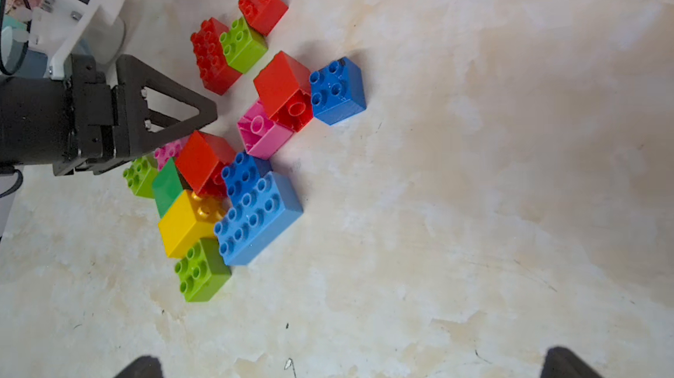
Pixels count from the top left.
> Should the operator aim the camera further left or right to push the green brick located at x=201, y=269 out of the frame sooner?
right
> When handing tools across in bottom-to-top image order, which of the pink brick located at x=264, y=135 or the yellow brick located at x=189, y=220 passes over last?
the pink brick
